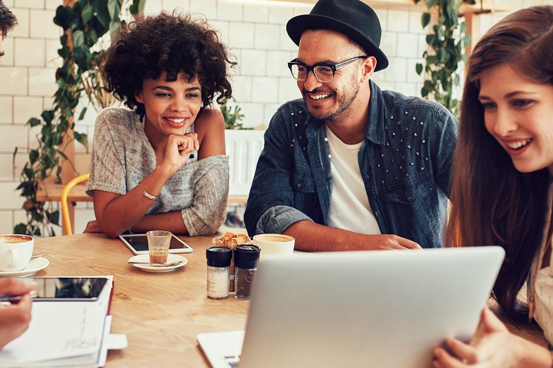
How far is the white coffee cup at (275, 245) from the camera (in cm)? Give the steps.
Edge pixels: (252, 244), (294, 239)
Actual size ≈ 9.6 cm
Apparent size = √((294 − 252)² + (244 − 239)²) = 42 px
Focal length ≈ 630 px
Depth = focal length × actual size ÷ apparent size = 630 × 9.6 ÷ 42 = 144.0 cm
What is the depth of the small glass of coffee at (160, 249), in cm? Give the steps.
Edge pixels: (159, 230), (159, 264)
Actual size ≈ 8.1 cm
Apparent size = 264 − 230 = 34 px
Depth = focal length × actual size ÷ apparent size = 630 × 8.1 ÷ 34 = 150.1 cm
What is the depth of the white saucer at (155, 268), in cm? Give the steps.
Edge pixels: (127, 262), (188, 262)
Actual size ≈ 14.9 cm
Apparent size = 188 − 127 = 61 px
Depth = focal length × actual size ÷ apparent size = 630 × 14.9 ÷ 61 = 153.9 cm
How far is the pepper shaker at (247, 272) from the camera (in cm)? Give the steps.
Edge pixels: (247, 244), (247, 299)
Actual size ≈ 11.7 cm
Apparent size = 299 − 244 = 55 px
Depth = focal length × actual size ÷ apparent size = 630 × 11.7 ÷ 55 = 134.0 cm
